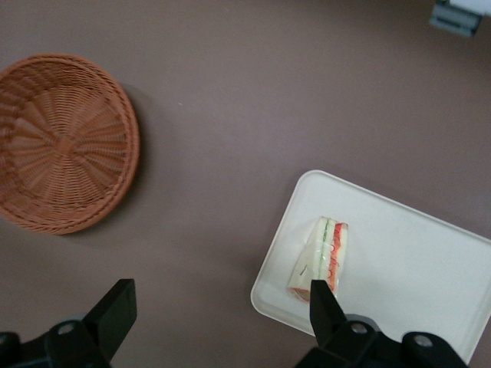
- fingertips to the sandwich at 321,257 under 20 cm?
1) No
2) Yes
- 1
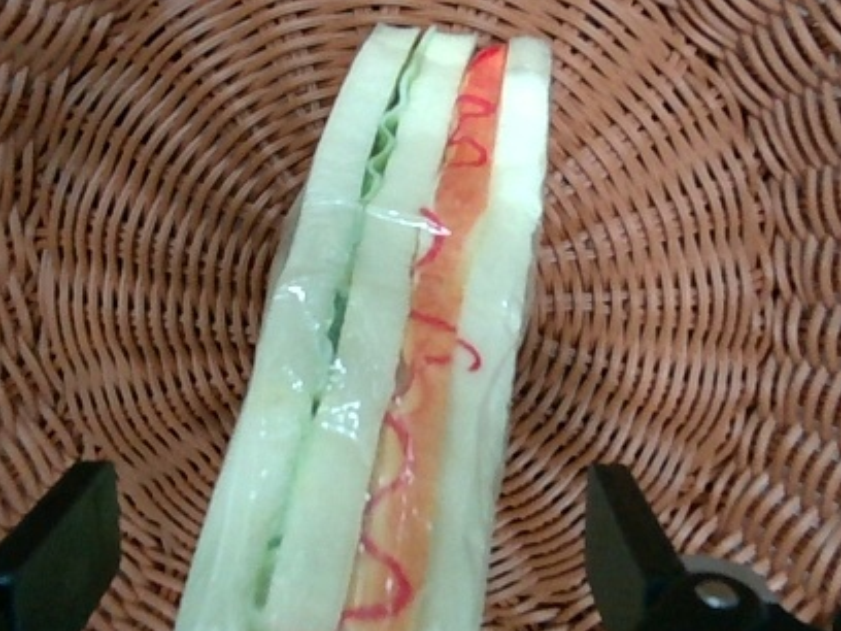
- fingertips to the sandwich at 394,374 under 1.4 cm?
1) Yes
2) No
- 2
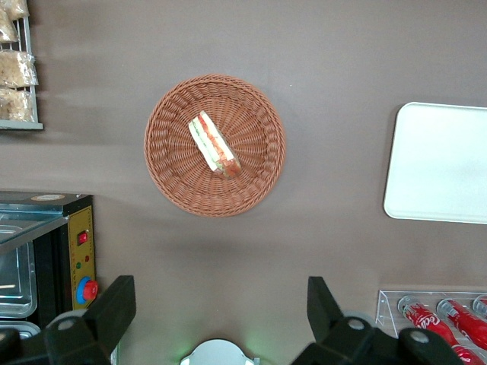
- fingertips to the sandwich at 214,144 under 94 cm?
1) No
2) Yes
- 2
